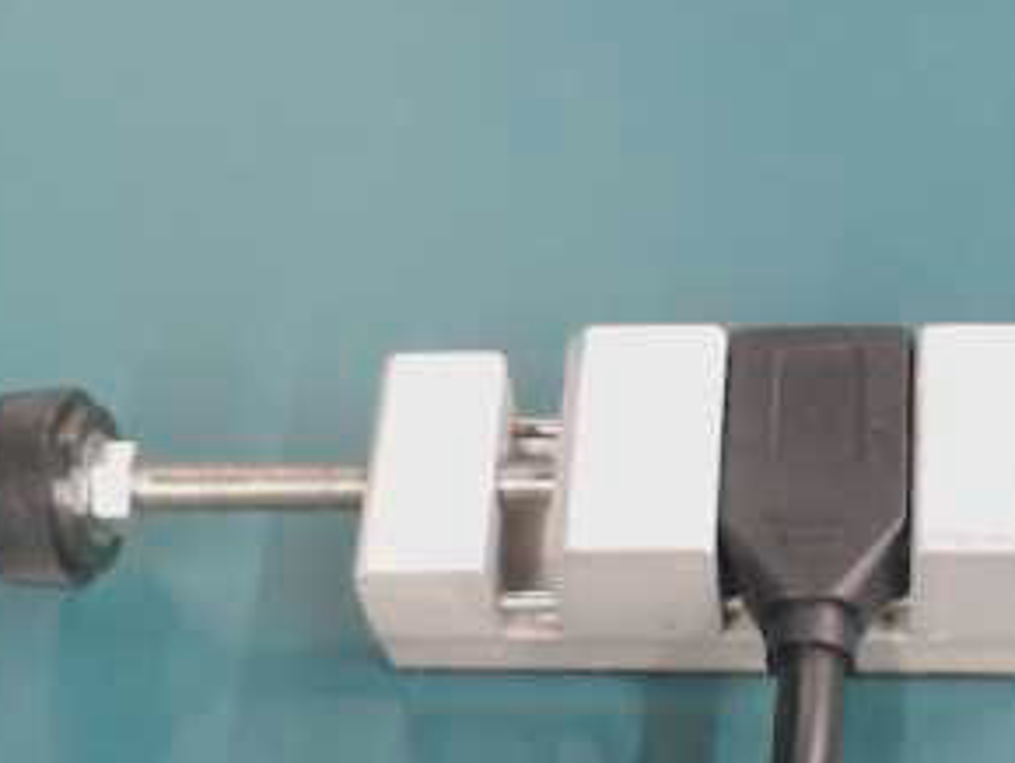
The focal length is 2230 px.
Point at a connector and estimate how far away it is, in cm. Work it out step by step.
Location: (817, 432)
Opposite edges: (723, 492), (908, 497)
Size in pixels = √((908 − 723)² + (497 − 492)²) = 185 px
Real size ≈ 1.5 cm
Depth = focal length × real size ÷ size in pixels = 2230 × 1.5 ÷ 185 = 18.1 cm
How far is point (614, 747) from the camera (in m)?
0.201
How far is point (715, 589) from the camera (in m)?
0.186
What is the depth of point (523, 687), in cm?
20.5
